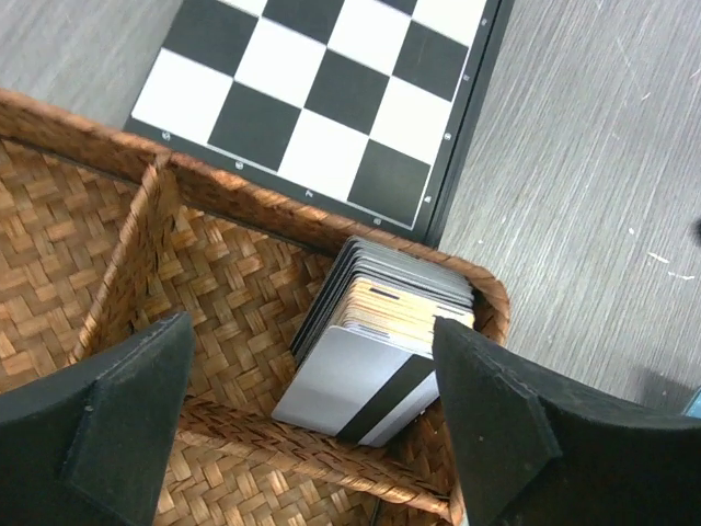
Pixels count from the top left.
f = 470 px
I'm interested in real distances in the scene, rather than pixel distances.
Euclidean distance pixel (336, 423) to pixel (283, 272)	8.1 centimetres
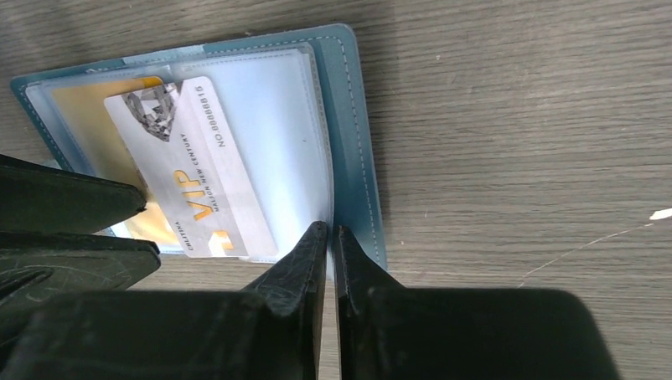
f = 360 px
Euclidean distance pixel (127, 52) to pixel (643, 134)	20.0 centimetres
